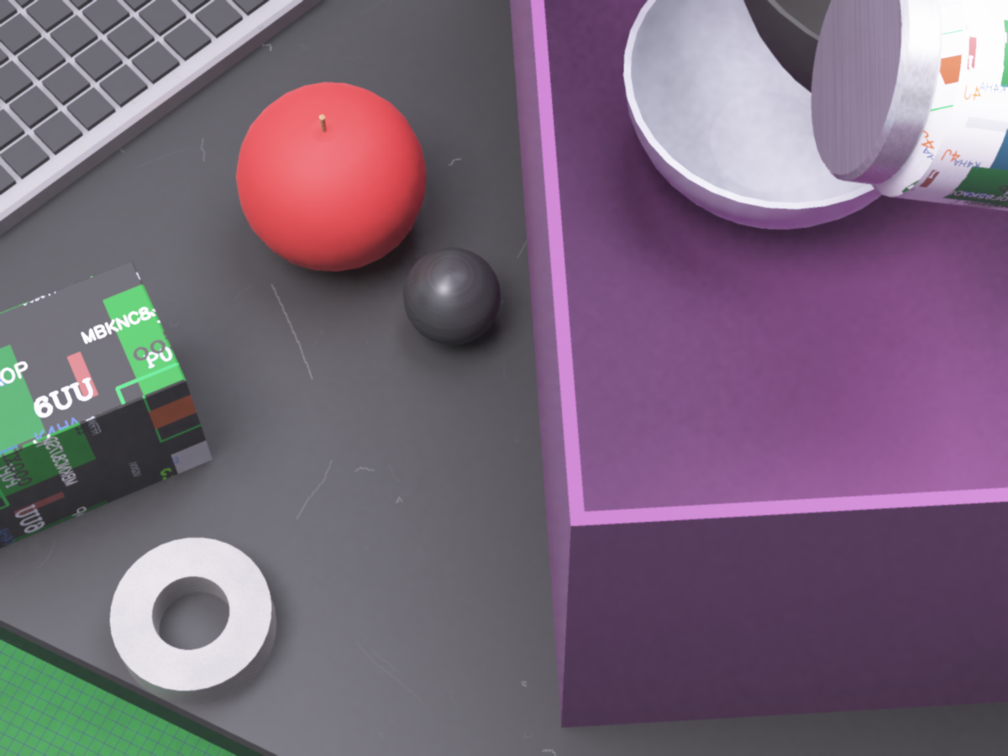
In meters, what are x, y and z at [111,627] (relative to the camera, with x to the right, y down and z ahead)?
(-0.160, 0.102, 0.860)

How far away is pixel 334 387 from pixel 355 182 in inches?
3.73

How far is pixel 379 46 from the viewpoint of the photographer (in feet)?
3.302

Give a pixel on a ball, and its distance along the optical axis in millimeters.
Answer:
[451, 296], 901 millimeters

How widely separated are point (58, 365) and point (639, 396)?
250 mm

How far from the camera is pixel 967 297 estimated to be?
0.940 metres

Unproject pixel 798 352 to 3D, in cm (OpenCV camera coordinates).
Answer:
(13.0, -1.1, 92.9)

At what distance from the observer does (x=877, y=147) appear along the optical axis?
2.380 ft

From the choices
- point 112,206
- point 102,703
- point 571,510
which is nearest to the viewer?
point 571,510

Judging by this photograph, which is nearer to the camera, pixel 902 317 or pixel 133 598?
pixel 133 598

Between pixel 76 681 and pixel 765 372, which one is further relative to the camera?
pixel 76 681

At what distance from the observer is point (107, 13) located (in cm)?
99.6

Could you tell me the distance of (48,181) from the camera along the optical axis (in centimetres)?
96.0

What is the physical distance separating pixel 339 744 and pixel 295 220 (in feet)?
0.725

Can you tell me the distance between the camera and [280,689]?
867 millimetres

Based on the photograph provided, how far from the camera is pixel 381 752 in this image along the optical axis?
0.855 meters

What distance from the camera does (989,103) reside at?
2.351 feet

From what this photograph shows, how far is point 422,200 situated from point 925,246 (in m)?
0.228
